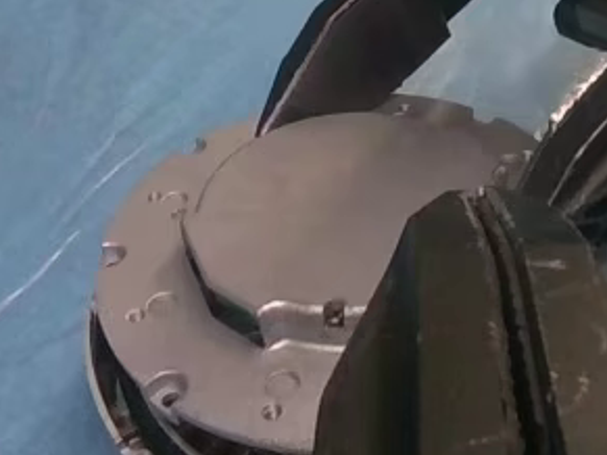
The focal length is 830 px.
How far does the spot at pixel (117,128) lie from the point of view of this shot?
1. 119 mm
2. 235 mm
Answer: 2.
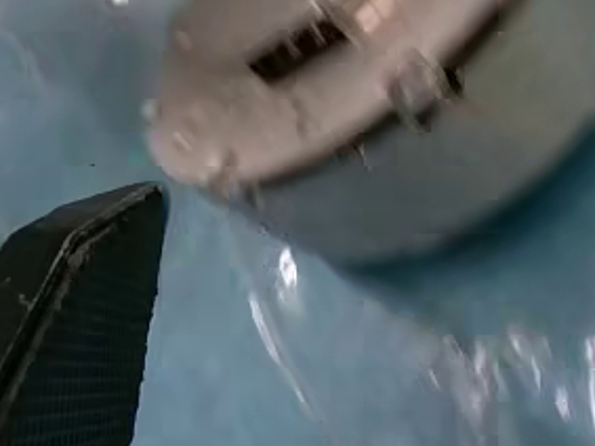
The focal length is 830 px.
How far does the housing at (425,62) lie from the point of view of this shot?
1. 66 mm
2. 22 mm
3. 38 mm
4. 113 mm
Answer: 4.
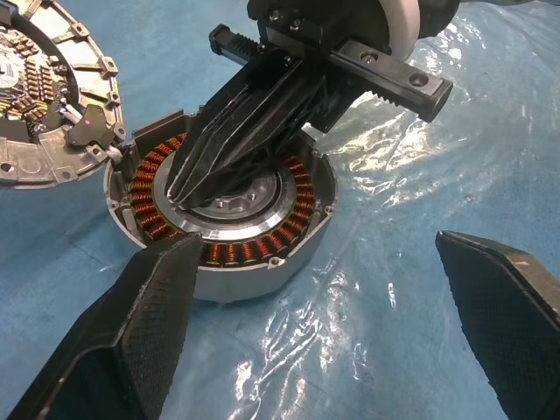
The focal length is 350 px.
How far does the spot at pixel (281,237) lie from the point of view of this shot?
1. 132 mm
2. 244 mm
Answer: 1.
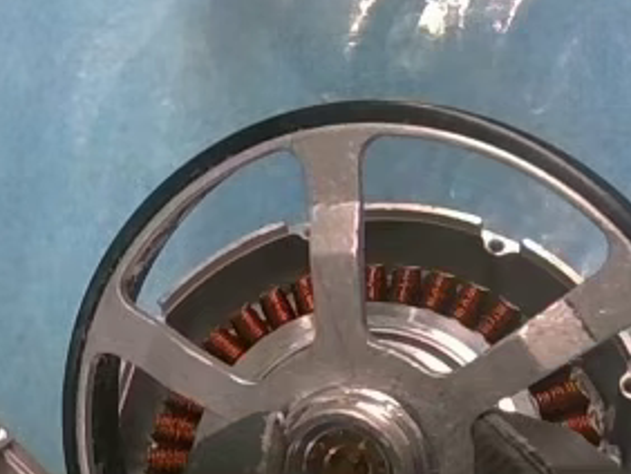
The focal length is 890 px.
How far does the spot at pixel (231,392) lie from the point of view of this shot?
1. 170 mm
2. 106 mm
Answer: 2.
